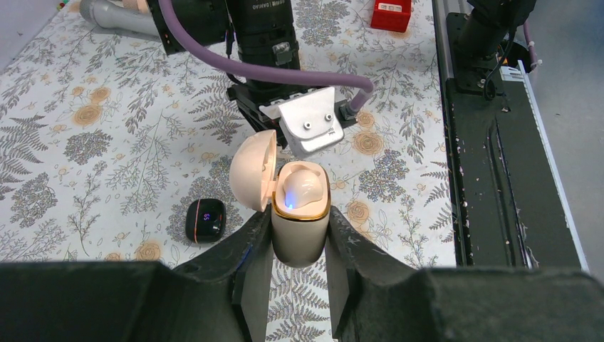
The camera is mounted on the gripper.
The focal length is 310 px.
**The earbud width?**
Around 1.4 centimetres

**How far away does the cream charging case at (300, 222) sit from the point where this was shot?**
Around 10.8 centimetres

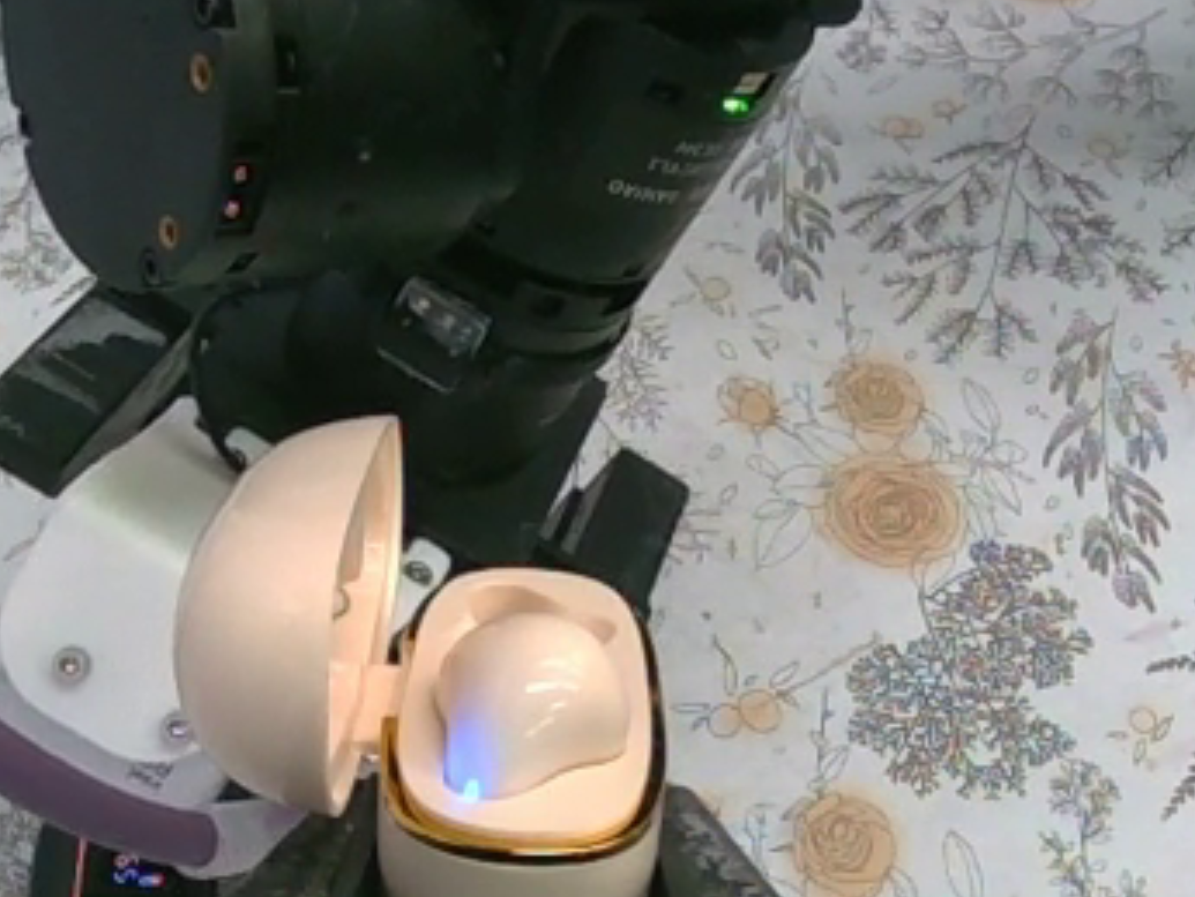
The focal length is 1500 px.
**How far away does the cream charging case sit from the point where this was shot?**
Around 10.7 centimetres

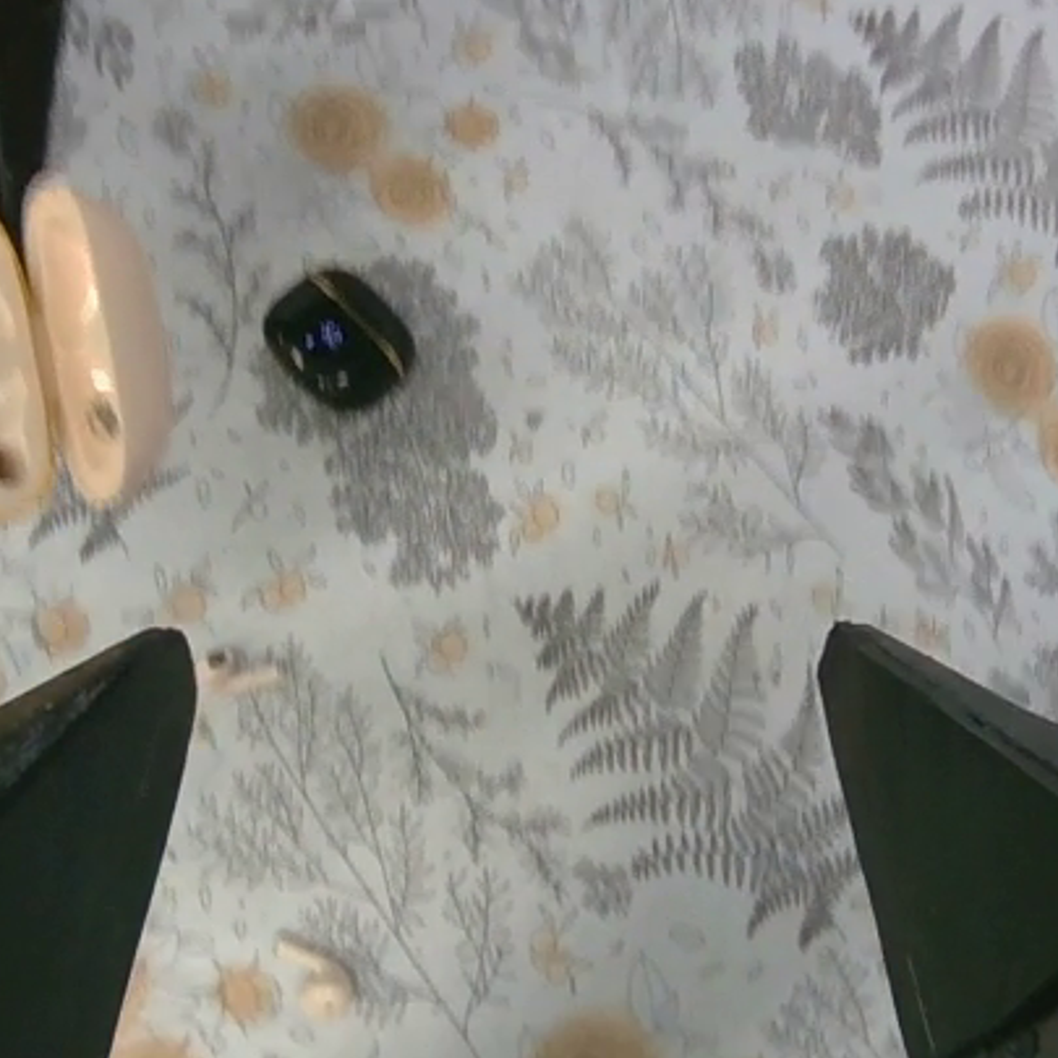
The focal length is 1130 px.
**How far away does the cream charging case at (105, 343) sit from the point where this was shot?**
Around 18.0 centimetres

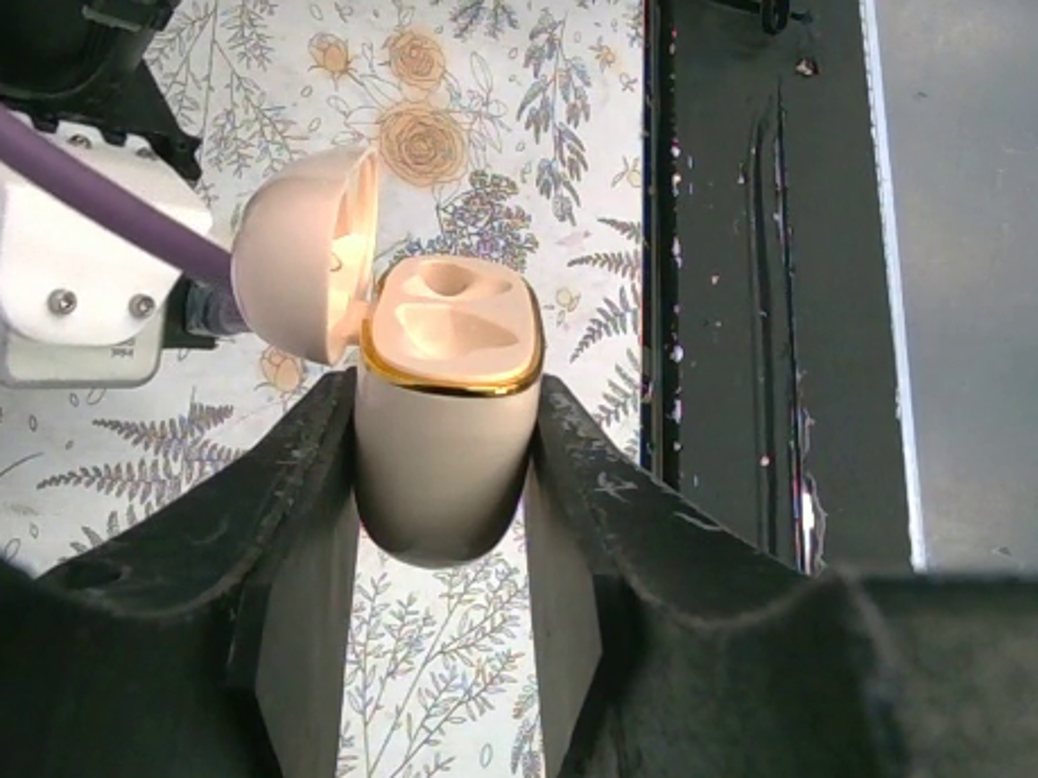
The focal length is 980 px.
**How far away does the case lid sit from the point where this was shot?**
Around 11.1 centimetres

